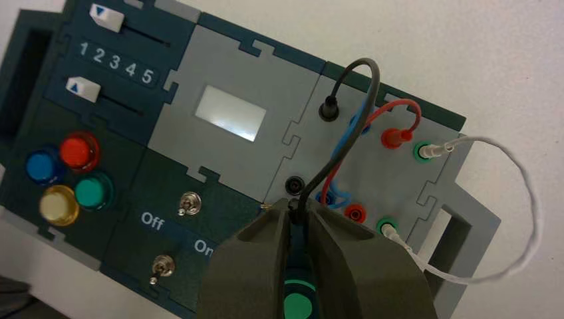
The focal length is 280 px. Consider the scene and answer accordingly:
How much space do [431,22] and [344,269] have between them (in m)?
0.279

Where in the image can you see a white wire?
[537,220]

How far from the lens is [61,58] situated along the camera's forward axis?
223 millimetres

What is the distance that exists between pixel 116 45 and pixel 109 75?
0.077ft

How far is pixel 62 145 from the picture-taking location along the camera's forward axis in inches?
8.49

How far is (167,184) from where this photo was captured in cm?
21.4

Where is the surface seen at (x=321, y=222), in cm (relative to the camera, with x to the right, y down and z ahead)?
(1.6, 2.2, 10.2)

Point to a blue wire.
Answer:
(336, 193)

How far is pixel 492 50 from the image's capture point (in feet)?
0.844

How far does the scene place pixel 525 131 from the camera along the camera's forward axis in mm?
255

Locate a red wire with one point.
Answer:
(417,111)

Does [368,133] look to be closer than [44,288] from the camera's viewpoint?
Yes

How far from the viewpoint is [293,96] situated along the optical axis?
19.8 cm

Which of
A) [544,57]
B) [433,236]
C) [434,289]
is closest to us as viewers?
[434,289]

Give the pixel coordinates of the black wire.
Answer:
(375, 74)

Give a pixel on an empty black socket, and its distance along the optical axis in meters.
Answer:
[293, 184], 0.198 meters

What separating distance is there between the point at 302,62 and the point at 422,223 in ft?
0.447

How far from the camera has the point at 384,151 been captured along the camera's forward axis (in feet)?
0.623

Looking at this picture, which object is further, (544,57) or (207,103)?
(544,57)

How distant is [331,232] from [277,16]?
0.843 ft

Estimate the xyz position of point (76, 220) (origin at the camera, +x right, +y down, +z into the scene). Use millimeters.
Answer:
(-162, 49, 226)

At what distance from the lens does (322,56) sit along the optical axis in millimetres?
279
